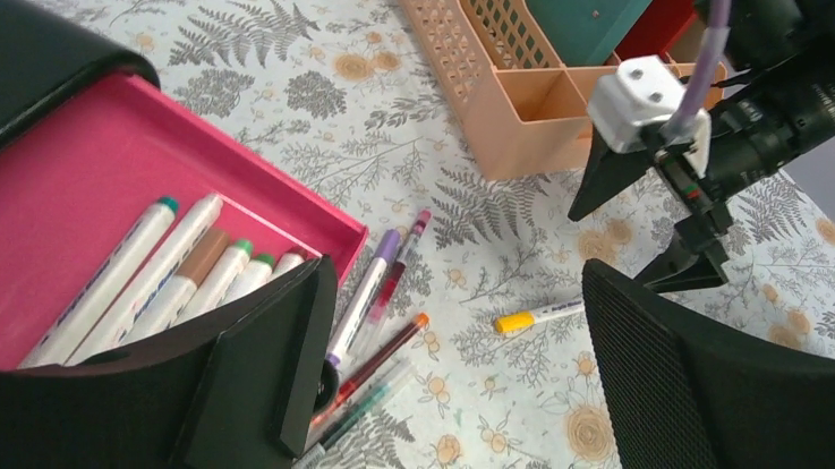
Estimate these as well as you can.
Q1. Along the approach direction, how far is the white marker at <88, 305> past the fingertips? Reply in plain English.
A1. The white marker at <88, 305> is 1.8 cm ahead.

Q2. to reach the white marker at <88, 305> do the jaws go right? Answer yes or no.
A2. no

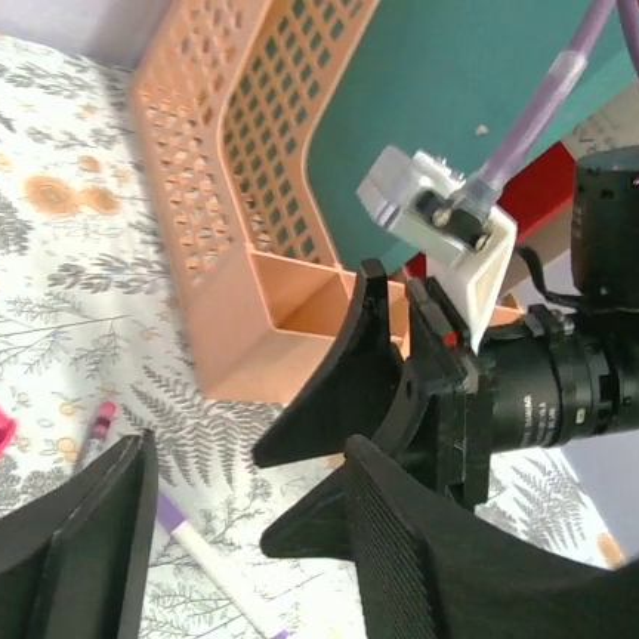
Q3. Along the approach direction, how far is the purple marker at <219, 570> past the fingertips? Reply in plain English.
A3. The purple marker at <219, 570> is 6.8 cm ahead.

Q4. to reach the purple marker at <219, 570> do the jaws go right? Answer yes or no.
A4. no

